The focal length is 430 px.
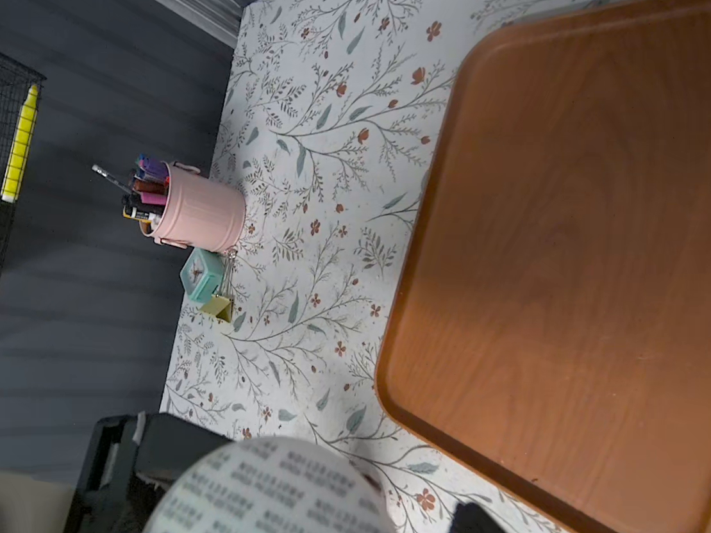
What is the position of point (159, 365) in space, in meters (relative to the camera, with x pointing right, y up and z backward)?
(-0.348, -0.163, -0.714)

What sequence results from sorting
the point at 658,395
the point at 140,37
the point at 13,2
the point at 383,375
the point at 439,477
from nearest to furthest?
1. the point at 658,395
2. the point at 439,477
3. the point at 383,375
4. the point at 13,2
5. the point at 140,37

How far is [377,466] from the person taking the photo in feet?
1.242

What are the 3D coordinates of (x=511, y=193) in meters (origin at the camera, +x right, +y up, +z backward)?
(0.112, 0.050, -0.339)

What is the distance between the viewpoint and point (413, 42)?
1.431 ft

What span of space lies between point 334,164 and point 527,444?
31.5 centimetres

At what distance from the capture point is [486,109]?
1.200 feet

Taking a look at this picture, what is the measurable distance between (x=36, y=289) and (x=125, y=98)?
29.9 centimetres

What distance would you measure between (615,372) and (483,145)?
179mm

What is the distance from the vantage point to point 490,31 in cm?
38.1

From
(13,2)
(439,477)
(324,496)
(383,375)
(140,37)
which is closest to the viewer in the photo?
(324,496)

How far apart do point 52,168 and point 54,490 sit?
0.603 m

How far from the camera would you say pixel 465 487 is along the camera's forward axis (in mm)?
325

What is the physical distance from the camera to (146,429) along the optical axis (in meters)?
0.144

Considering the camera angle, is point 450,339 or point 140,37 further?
point 140,37

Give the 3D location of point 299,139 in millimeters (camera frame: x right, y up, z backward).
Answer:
(-73, 146, -536)

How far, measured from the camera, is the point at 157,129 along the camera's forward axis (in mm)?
670

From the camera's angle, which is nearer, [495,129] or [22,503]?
[22,503]

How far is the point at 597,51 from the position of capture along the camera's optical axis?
0.318 m

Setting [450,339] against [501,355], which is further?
[450,339]

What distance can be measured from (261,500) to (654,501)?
0.263 metres

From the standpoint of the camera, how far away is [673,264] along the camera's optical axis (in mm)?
270

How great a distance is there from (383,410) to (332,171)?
0.803ft
